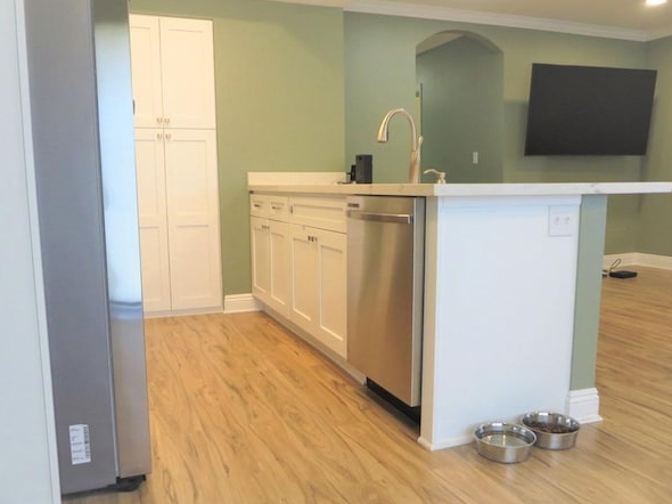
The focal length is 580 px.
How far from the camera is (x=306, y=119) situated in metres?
4.40

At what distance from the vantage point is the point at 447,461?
6.48 feet

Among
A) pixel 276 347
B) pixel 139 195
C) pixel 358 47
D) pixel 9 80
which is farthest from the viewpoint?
pixel 358 47

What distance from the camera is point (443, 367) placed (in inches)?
80.4

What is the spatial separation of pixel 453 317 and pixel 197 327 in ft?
7.41

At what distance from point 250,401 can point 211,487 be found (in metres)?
0.71

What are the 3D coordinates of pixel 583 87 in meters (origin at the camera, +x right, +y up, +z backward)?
(2.35, 1.56, -5.53)

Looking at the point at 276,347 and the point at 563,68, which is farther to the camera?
the point at 563,68

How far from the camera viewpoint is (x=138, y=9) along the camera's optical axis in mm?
3874

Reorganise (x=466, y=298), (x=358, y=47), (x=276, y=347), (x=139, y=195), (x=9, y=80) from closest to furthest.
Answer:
(x=9, y=80) < (x=466, y=298) < (x=276, y=347) < (x=139, y=195) < (x=358, y=47)

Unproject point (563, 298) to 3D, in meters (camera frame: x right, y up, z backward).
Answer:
(0.87, -0.18, -2.22)

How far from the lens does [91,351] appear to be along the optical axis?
1.67 metres

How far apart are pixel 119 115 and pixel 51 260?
0.45 m

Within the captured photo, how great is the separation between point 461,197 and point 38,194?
130 cm

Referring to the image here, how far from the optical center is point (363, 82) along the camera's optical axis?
4.90 m

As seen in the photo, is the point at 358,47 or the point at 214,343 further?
the point at 358,47

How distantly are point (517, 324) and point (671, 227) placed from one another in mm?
4882

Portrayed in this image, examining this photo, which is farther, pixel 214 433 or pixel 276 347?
pixel 276 347

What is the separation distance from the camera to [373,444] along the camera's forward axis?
6.91ft

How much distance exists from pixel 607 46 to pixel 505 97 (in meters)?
1.43

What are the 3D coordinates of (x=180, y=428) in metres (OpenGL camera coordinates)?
(-0.61, -0.69, -2.25)

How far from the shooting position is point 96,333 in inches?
65.6

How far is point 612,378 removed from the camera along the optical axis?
2.83 metres
